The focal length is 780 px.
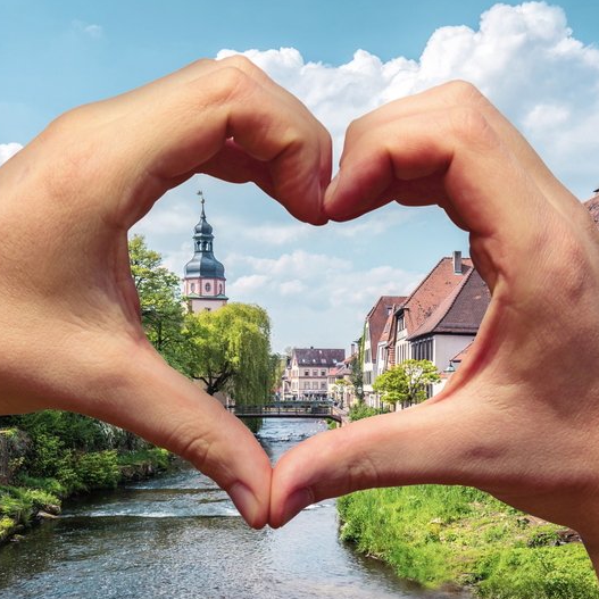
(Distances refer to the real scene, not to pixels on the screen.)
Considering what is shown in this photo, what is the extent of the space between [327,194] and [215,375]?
43122 millimetres

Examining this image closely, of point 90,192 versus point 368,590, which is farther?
point 368,590

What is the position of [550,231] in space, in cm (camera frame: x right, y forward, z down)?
(52, 160, -14)

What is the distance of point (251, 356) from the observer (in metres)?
43.2

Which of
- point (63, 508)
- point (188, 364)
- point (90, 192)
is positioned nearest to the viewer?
point (90, 192)

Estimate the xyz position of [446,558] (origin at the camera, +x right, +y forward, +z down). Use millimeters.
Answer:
(2533, 13530, 4473)

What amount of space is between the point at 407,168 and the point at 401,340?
1505 inches

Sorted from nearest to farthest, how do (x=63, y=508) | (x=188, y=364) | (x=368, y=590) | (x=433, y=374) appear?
(x=368, y=590) → (x=63, y=508) → (x=433, y=374) → (x=188, y=364)

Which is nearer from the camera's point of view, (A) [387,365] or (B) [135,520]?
(B) [135,520]

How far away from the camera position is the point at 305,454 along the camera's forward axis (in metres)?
1.68

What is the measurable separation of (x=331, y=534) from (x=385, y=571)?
3.57 m

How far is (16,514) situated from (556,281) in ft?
59.0

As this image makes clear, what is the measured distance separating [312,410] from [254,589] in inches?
1459

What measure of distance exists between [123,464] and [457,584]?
1588 cm

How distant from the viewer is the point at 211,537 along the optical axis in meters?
16.7

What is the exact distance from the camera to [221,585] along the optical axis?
514 inches

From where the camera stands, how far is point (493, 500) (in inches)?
647

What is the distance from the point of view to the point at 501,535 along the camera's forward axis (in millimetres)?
13893

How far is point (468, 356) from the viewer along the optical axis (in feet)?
5.79

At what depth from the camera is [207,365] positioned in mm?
43012

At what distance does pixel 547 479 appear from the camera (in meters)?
1.78

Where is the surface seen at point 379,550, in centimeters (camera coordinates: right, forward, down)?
(153, 1510, 484)

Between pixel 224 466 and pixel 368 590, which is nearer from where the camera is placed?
pixel 224 466
